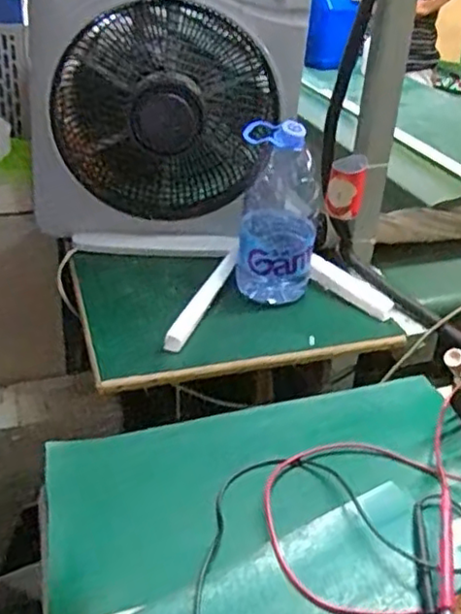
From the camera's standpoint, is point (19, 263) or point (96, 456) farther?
point (19, 263)

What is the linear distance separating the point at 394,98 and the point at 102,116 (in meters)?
0.422

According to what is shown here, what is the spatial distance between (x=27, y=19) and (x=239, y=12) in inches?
15.98

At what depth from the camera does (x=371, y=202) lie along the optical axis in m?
0.973

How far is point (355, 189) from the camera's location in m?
0.897

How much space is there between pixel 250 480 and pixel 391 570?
13.8cm

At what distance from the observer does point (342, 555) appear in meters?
0.533

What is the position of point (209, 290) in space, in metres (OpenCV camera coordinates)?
(-0.026, -0.025, 0.833)

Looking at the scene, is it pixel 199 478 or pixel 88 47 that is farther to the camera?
pixel 88 47

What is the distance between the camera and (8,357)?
119.4 centimetres

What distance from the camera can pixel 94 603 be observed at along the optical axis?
1.662ft

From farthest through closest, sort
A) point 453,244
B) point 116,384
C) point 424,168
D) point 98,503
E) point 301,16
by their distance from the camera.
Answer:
1. point 424,168
2. point 453,244
3. point 301,16
4. point 116,384
5. point 98,503

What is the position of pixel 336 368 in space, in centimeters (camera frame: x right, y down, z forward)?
(17.2, 9.3, 104.7)

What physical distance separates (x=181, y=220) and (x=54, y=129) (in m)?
0.240

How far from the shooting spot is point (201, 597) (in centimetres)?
49.9

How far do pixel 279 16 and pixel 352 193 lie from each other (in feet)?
0.891

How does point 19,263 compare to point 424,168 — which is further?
point 424,168

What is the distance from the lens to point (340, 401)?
2.256ft

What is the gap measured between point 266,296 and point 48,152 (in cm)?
42.5

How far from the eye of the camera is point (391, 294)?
2.949 feet

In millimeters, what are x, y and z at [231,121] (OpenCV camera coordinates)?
(1, -281, 935)

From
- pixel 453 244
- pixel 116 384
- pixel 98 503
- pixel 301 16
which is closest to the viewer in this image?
pixel 98 503

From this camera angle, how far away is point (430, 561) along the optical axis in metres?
0.523
